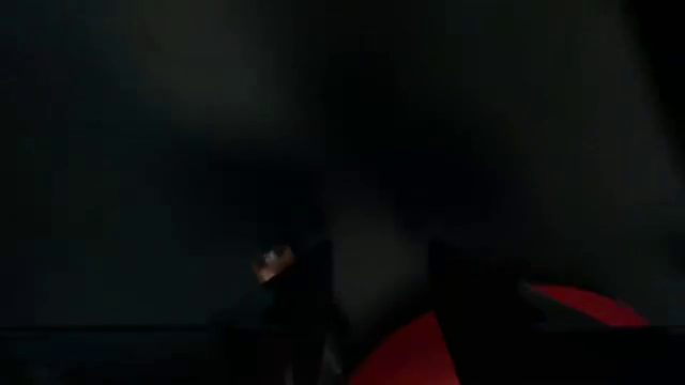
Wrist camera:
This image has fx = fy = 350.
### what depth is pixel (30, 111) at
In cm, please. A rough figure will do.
Close to 10 centimeters.

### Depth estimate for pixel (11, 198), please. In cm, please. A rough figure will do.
Looks like 11 centimeters.

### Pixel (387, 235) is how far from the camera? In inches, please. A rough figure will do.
I'd estimate 5 inches.

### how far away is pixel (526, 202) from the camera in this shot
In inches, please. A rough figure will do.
5 inches.

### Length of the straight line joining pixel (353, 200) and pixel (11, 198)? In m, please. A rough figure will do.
0.11 meters or so.

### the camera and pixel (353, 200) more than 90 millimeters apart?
yes

